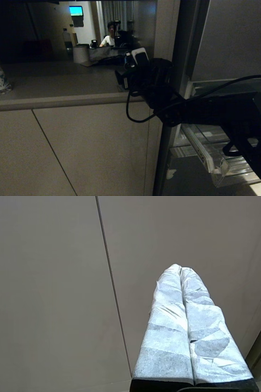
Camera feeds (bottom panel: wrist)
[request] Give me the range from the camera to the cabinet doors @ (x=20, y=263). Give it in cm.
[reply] The depth is 55.9 cm.
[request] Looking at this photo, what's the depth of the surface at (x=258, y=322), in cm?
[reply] Estimated at 79.8 cm.
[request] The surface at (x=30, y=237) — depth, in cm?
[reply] About 51.1 cm from the camera.
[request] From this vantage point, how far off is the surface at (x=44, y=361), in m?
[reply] Estimated at 0.864 m.
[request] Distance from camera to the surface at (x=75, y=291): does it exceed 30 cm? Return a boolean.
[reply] True
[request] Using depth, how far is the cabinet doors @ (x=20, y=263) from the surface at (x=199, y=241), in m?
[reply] Close to 0.417 m.
